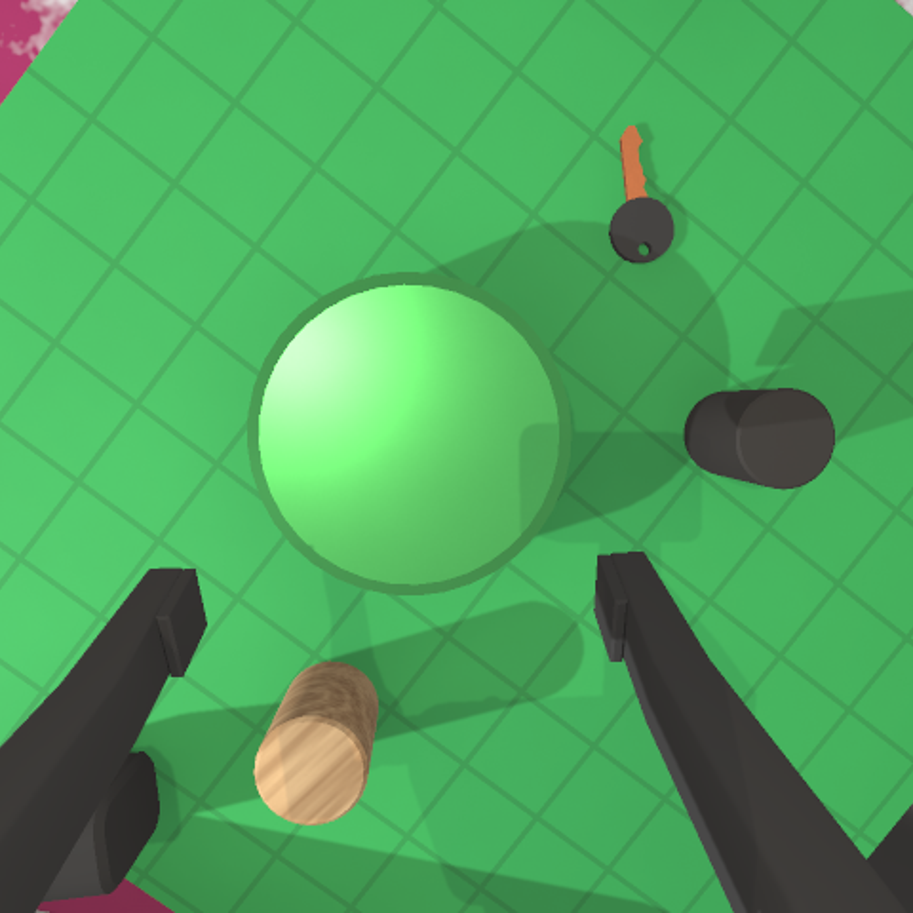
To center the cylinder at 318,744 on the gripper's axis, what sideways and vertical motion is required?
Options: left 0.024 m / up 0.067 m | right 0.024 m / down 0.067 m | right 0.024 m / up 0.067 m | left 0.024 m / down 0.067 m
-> left 0.024 m / down 0.067 m
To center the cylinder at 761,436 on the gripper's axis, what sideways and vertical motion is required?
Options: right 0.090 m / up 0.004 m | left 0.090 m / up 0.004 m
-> right 0.090 m / up 0.004 m
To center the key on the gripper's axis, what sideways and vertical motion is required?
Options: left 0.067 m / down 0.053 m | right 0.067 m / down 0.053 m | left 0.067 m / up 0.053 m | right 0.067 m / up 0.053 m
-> right 0.067 m / up 0.053 m
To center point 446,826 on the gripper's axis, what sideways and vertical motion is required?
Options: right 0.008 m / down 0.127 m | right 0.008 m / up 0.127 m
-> right 0.008 m / down 0.127 m
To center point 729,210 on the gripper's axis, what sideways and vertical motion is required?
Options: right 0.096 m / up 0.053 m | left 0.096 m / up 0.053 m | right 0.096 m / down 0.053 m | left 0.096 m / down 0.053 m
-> right 0.096 m / up 0.053 m
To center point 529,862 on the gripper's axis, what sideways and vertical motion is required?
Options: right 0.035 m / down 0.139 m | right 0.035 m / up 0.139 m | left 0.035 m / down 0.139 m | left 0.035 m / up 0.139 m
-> right 0.035 m / down 0.139 m
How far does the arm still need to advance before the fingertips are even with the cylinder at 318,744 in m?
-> 0.028 m.
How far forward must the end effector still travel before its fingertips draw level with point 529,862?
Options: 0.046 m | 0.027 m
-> 0.046 m
